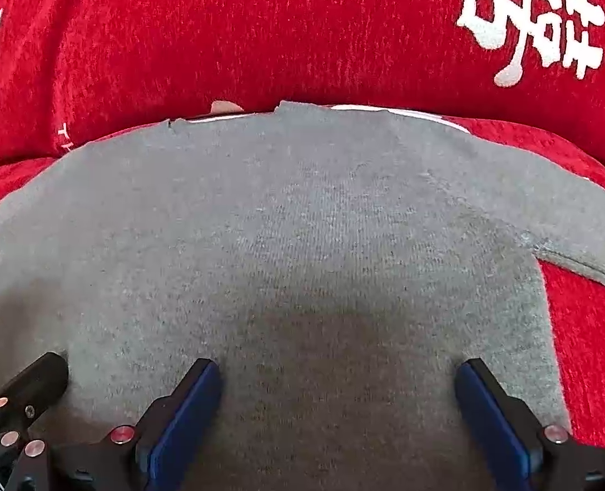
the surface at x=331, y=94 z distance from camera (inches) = 12.9
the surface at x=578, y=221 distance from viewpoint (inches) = 6.5
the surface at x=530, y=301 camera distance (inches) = 4.3
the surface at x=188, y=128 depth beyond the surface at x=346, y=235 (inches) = 6.2
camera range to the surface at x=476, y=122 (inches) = 12.4
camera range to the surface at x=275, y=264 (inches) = 6.0
